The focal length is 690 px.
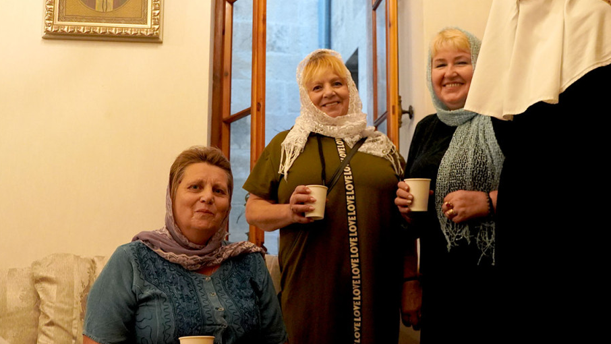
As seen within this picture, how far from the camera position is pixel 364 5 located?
3669 mm

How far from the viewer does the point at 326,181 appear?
214 centimetres

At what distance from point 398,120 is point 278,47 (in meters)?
2.49

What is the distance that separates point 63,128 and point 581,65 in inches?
85.8

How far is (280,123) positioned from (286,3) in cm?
211

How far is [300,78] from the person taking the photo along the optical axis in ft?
7.71

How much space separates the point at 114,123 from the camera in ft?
9.72

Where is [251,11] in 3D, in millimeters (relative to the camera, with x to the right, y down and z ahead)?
(-253, -748, 3223)

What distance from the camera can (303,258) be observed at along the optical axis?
2.10 m

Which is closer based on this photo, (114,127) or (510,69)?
(510,69)

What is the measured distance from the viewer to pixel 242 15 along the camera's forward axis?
325cm

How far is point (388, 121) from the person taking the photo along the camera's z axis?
2.99 m

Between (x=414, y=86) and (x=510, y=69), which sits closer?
(x=510, y=69)

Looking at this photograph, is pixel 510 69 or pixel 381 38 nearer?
pixel 510 69

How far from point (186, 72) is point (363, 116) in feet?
3.48

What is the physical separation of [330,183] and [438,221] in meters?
0.37

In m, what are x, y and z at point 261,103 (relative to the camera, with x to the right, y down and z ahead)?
(-0.19, -0.29, 2.98)

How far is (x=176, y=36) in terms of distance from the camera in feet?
9.97

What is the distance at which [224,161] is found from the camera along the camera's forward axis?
5.91 ft

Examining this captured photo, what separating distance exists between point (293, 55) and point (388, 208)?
10.9 ft

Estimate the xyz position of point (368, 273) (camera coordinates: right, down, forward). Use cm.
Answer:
(19, 30, 206)
